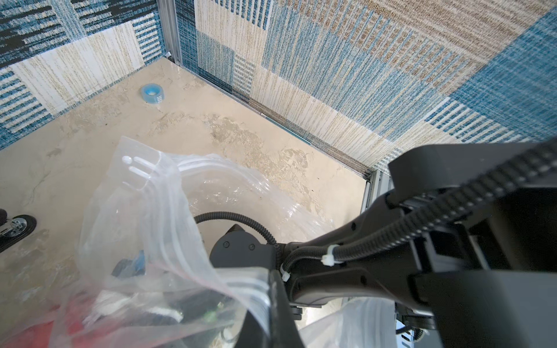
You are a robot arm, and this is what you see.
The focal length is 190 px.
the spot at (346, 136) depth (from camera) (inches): 22
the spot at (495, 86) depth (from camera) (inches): 13
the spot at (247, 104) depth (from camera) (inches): 26
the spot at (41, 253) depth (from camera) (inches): 12
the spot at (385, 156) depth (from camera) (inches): 21
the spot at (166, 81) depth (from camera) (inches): 22
